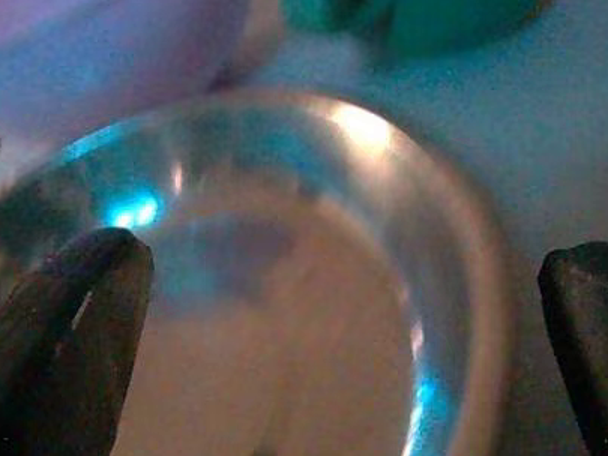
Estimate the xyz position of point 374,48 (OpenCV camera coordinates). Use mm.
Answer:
(23, -58, 198)

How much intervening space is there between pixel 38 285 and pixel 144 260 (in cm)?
2.4

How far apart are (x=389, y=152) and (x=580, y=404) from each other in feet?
0.229

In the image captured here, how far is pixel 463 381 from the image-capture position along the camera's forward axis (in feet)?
0.343

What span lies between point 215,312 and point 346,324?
3.7 centimetres

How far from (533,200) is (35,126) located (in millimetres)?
159

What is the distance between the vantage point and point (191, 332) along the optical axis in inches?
6.18

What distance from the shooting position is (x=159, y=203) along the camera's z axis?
185 mm

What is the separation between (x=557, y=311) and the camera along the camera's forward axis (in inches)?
3.64

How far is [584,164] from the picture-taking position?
0.154 meters

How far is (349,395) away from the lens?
130 millimetres

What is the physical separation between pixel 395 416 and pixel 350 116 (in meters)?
0.069

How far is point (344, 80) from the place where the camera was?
0.705 ft

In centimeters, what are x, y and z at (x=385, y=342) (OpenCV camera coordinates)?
(1.8, 2.5, 13.4)

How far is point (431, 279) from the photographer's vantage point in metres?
0.128

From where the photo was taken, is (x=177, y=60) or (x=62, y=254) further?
(x=177, y=60)

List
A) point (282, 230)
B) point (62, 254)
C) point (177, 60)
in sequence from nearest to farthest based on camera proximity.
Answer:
point (62, 254), point (282, 230), point (177, 60)

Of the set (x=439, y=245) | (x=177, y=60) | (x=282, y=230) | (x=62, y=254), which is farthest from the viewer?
(x=177, y=60)

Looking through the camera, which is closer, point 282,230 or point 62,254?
point 62,254

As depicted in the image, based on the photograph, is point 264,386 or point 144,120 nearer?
point 264,386

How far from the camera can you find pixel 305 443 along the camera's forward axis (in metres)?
0.126

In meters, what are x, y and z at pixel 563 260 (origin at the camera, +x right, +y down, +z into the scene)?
(0.039, 0.005, 0.093)
